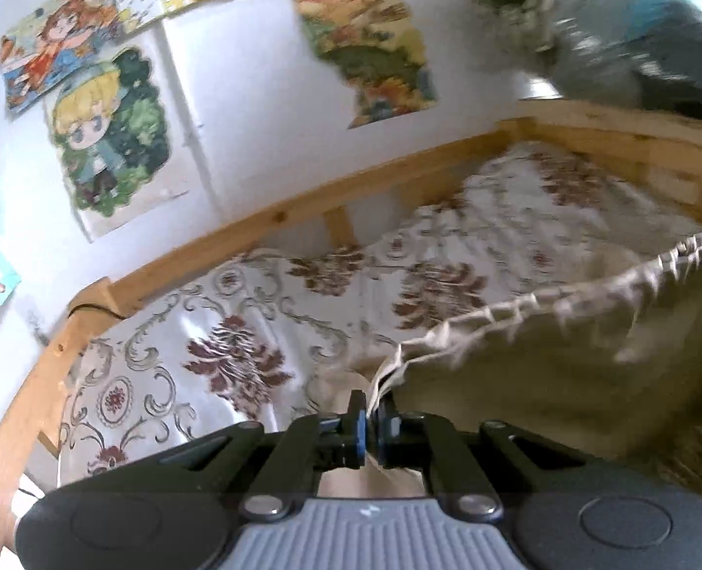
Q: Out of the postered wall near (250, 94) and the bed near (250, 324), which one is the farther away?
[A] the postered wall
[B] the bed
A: A
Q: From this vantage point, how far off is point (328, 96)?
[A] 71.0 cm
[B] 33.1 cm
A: A
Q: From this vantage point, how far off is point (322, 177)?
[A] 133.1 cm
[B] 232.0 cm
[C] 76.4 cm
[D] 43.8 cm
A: C
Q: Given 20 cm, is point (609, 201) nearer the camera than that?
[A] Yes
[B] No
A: B
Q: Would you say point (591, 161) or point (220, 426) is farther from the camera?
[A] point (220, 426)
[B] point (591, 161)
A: B
